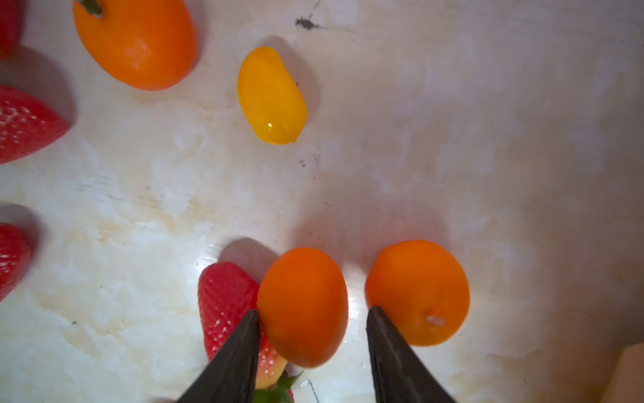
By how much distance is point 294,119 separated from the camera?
0.308 feet

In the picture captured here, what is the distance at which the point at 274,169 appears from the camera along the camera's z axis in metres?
0.12

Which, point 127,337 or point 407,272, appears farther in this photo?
point 127,337

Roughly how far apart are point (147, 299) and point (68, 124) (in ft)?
0.32

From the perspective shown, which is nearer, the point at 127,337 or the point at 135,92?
the point at 135,92

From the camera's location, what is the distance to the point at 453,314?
92 mm

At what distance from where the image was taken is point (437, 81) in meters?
0.10

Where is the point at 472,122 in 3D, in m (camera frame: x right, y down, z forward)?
(0.074, -0.032, 0.106)

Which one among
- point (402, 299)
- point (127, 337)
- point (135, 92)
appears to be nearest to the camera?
point (402, 299)

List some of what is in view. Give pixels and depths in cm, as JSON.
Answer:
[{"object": "strawberry", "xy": [227, 307], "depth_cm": 10.4}, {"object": "tangerine", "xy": [302, 307], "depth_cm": 8.6}]

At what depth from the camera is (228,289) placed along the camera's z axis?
106mm

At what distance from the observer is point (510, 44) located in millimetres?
100

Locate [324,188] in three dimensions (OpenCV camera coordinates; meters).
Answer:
(0.005, -0.003, 0.115)

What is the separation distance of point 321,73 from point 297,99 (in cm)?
2.3

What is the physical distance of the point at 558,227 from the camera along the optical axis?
111 millimetres

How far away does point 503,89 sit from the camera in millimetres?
103

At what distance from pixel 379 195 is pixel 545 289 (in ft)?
0.32

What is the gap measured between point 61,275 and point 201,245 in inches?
3.51
